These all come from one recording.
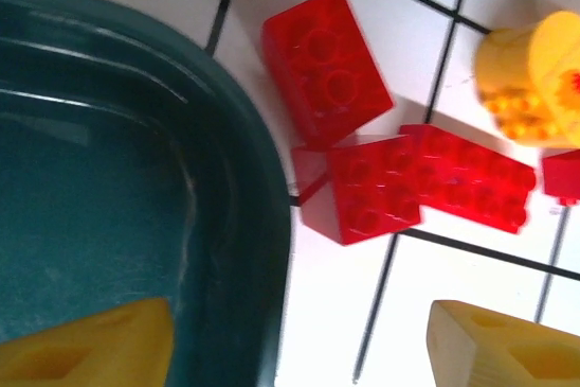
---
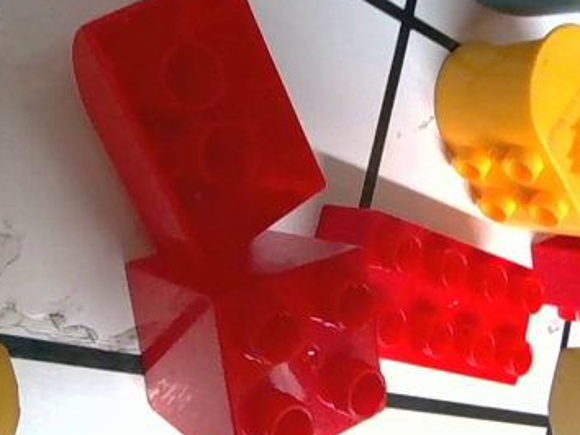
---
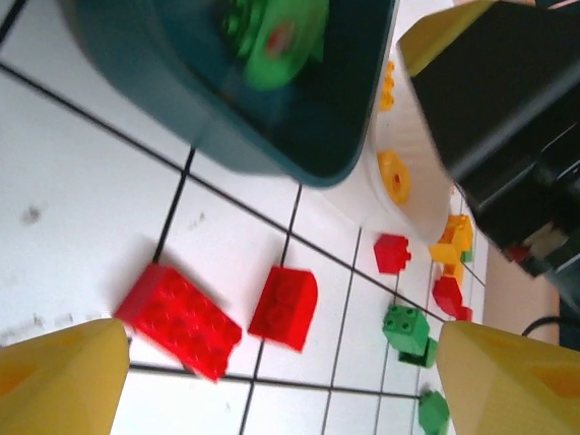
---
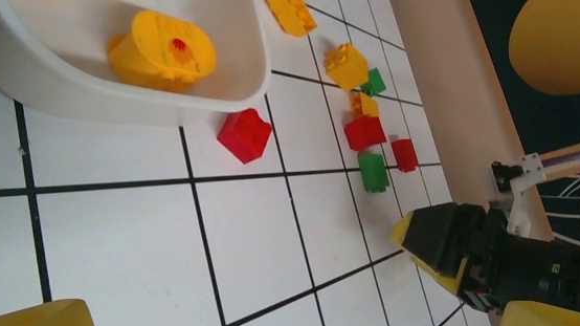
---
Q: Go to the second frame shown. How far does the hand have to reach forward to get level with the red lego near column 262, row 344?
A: Approx. 10 millimetres.
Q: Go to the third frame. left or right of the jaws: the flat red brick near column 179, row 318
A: Left.
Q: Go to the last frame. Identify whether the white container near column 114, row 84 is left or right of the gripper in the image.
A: Left.
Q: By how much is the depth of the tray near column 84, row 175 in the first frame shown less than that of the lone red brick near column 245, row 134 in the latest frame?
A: 170 millimetres.
